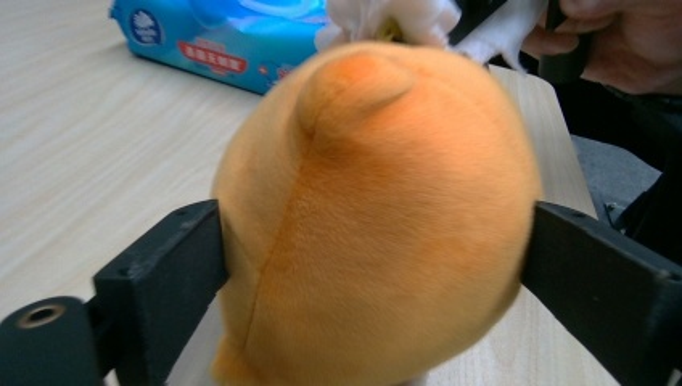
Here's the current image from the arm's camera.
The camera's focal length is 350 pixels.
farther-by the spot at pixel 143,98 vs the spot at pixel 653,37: 9.9 centimeters
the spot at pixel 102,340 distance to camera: 5.7 centimeters
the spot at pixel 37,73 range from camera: 27.1 centimeters
